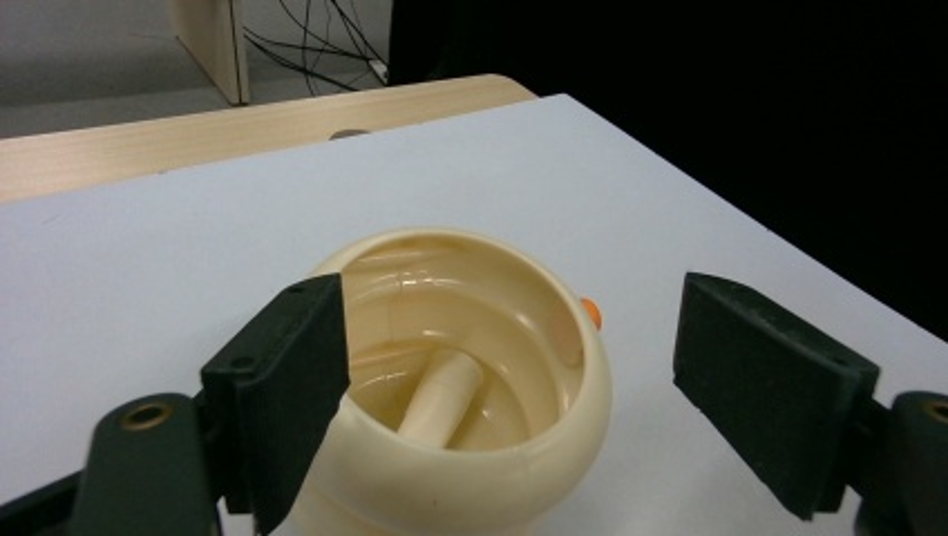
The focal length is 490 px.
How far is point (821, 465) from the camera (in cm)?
6.8
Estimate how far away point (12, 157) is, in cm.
31.7
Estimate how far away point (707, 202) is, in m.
0.428
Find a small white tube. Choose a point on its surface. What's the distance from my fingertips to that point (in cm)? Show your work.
Where the fingertips would meet: at (515, 300), depth ≈ 11.4 cm
Small white tube: at (452, 378), depth ≈ 21.0 cm
Forward = object depth - fingertip depth = 21.0 - 11.4 = 9.6 cm
Right of the fingertips ≈ -1.9 cm
Down from the fingertips ≈ 4.0 cm
Straight-line distance = sqrt(forward^2 + right^2 + down^2) = sqrt(9.6^2 + (-1.9)^2 + 4.0^2) = 10.6 cm
